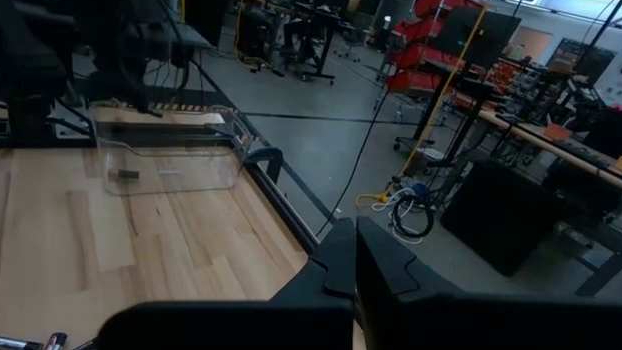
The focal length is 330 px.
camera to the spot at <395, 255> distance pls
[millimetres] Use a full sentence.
The camera is separated from the spot at <395, 255> by 76 mm.
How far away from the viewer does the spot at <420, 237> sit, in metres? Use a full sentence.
The spot at <420, 237> has a depth from the camera of 2.137 m.
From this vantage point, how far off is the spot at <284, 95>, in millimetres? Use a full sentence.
The z-distance from the camera to the spot at <284, 95> is 3726 mm.
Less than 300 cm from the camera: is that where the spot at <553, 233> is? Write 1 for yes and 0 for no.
1
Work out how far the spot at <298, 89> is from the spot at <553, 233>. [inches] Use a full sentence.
From the spot at <298, 89> to the spot at <553, 233> it is 117.5 in.
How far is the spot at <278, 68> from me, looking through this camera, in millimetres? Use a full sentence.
The camera sees the spot at <278, 68> at a depth of 4518 mm.
